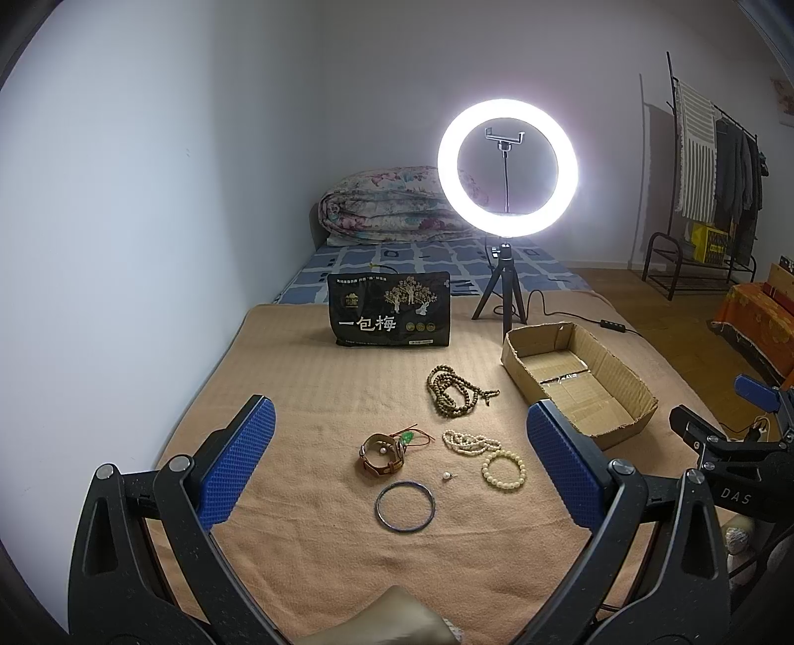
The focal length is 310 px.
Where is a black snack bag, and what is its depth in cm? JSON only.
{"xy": [392, 310], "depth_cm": 57.9}
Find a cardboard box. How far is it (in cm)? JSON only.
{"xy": [558, 361], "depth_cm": 50.8}
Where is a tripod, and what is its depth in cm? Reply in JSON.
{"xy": [505, 265], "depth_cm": 56.6}
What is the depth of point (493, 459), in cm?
35.3
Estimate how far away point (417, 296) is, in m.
0.566
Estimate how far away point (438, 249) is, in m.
1.196
